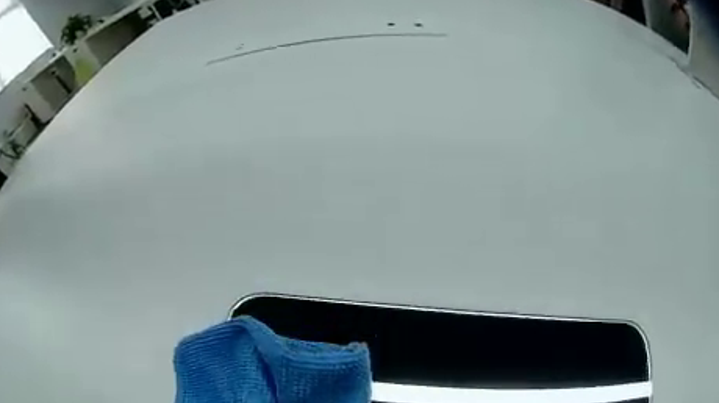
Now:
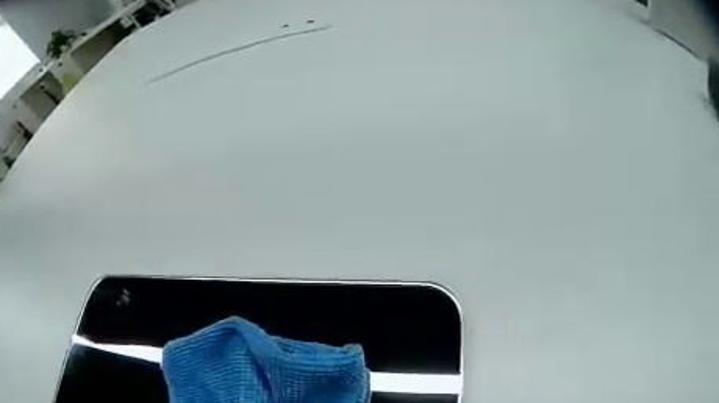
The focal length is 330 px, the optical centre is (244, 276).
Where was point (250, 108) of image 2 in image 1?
[401, 107]
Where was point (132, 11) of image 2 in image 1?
[152, 1]
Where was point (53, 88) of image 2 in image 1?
[66, 75]
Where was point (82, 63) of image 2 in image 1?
[97, 51]
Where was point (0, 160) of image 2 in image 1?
[6, 143]
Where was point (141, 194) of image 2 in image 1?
[279, 187]
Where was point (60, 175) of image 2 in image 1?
[116, 153]
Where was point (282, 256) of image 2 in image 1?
[510, 292]
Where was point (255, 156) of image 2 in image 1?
[437, 166]
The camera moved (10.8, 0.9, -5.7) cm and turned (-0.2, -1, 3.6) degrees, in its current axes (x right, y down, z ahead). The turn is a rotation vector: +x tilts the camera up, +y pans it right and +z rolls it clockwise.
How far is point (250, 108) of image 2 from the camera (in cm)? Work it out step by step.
Same point in image 1: (401, 107)
Lens distortion: too large to triangulate
Depth ≈ 25.8 cm
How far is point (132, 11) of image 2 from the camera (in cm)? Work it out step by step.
Same point in image 1: (152, 1)
Lens distortion: too large to triangulate
Depth ≈ 249.6 cm
